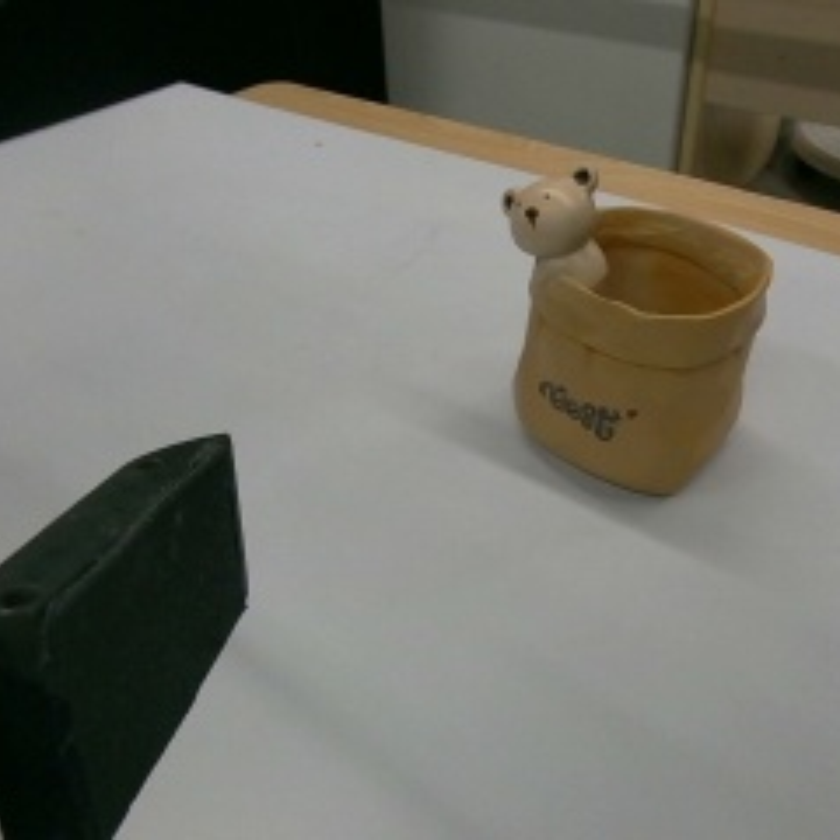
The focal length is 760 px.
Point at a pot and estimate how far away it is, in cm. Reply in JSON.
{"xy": [642, 351], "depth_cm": 23.3}
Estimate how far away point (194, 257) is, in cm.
41.4
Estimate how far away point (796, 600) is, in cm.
23.8
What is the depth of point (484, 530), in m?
0.262
